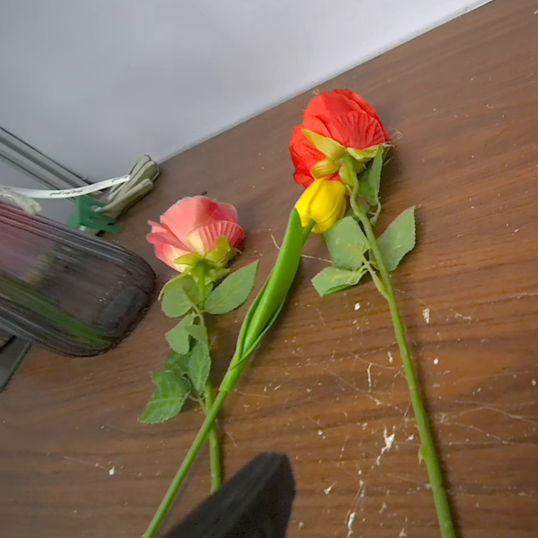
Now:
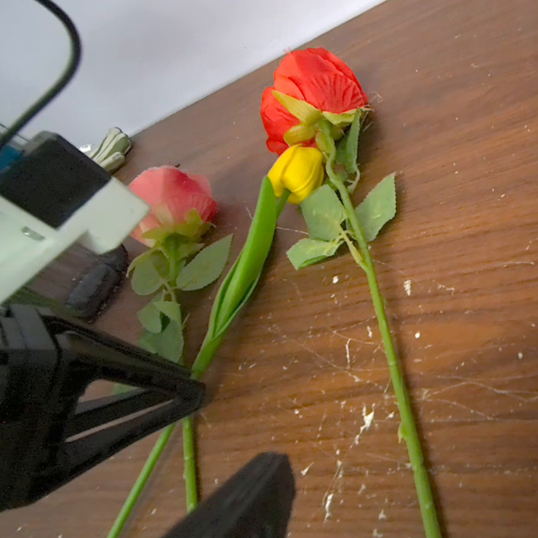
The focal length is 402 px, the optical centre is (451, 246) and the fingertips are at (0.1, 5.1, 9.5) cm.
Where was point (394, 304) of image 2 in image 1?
[413, 331]
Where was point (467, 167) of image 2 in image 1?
[482, 203]
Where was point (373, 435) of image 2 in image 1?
[394, 456]
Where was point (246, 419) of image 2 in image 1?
[271, 438]
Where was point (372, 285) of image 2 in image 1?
[393, 313]
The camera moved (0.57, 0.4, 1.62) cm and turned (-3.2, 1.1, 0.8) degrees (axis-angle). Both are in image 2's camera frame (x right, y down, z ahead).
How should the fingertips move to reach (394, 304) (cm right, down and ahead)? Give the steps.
In image 1: (413, 331)
Lens distortion: small
With the camera's turn undone = (413, 331) rotated by (3.2, -1.1, -0.8) degrees = (407, 309)
Disparity in x = 407 - 394 = 13 px
Pixels from centre = 407 - 451 = -44 px
Depth = (focal length * move right - pixels from centre * move ahead) / disparity = (402 * 0.57 - (-44) * 1.62) / 13 = (229.14 - (-71.28)) / 13 = 300.42 / 13 = 23.1 cm
Right of the camera = (x - centre x) * depth / focal length = (394 - 451) * 23.1 / 402 = -3.3 cm
Down from the camera = (y - centre y) * depth / focal length = (304 - 246) * 23.1 / 402 = 3.3 cm
Offset = (right, down, depth) - fingertips = (-3.3, 3.3, 23.1) - (0.1, 5.1, 9.5) = (-3.4, -1.8, 13.6) cm
If I closed now, would that point be between the fingertips? no
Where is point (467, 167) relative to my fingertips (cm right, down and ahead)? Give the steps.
In image 1: (482, 203)
Lens distortion: small, but non-square pixels can throw off triangulation
Depth by eye ≈ 26.2 cm
Right of the camera ≈ 1.0 cm
Down from the camera ≈ -4.8 cm
Offset = (right, down, depth) - fingertips = (1.0, -4.8, 26.2) - (0.1, 5.1, 9.5) = (0.9, -9.9, 16.7) cm
If I closed now, would that point be between the fingertips? no
